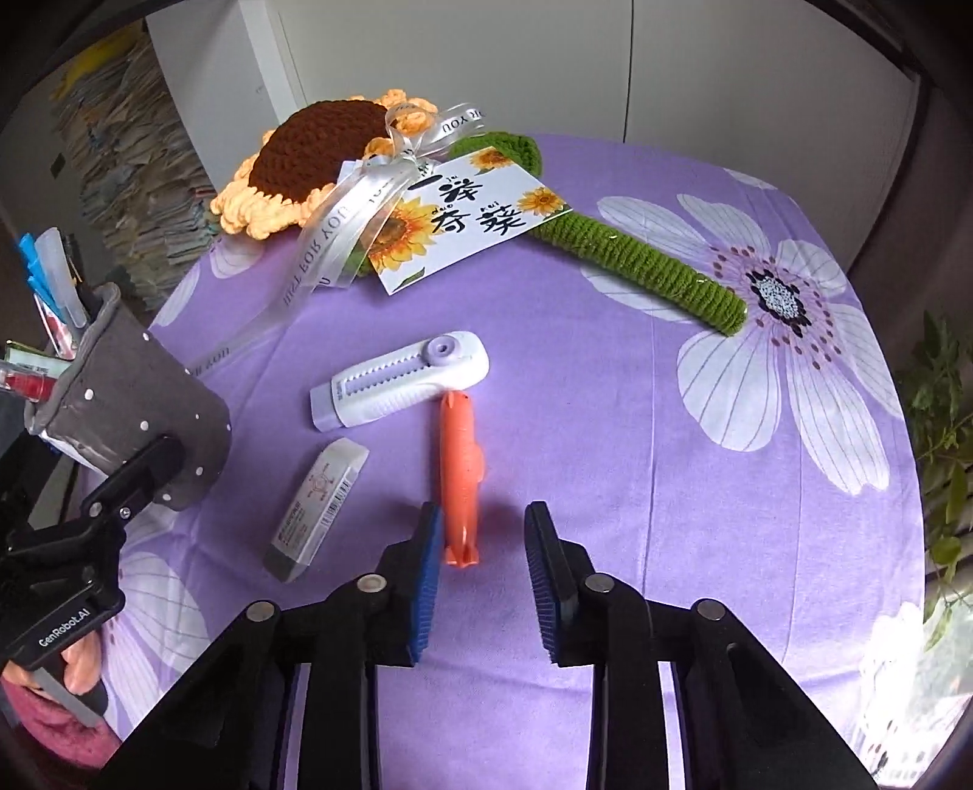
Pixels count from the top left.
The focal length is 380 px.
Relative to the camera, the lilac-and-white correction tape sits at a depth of 6 inches.
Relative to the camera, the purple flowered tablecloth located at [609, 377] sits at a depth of 6 inches.
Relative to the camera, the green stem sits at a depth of 7 inches.
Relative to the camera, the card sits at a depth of 7 inches.
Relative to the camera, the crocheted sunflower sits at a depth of 8 inches.
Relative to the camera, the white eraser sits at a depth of 5 inches.
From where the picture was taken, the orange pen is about 5 inches away.
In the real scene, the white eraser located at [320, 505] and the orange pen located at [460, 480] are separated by 2 inches, point to point.
